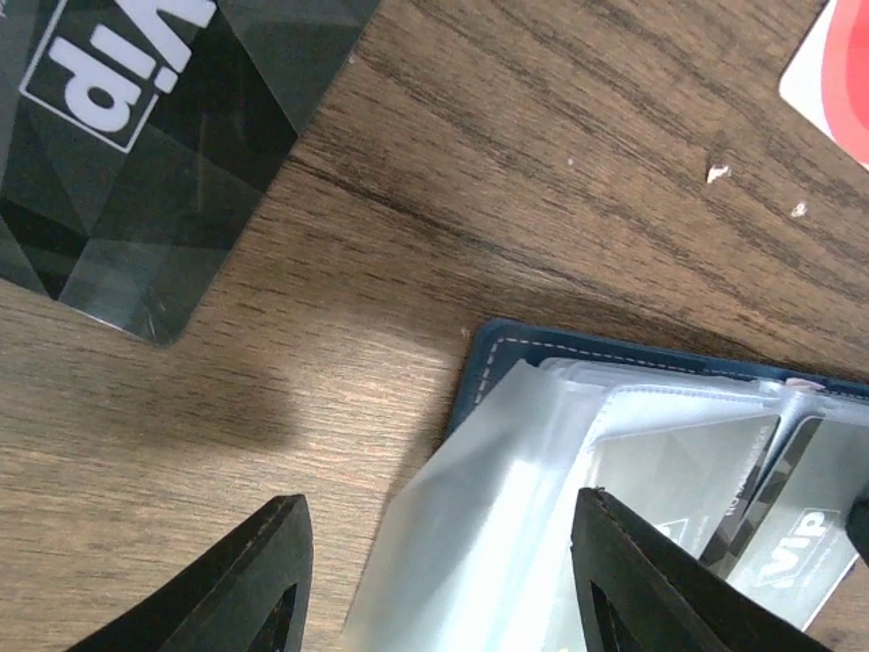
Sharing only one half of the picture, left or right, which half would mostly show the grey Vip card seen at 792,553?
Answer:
right
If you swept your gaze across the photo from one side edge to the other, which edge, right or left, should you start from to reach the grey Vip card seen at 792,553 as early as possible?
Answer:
right
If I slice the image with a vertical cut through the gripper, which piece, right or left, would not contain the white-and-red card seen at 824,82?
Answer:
left
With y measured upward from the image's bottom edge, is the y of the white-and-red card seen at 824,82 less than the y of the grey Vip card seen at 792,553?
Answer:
no
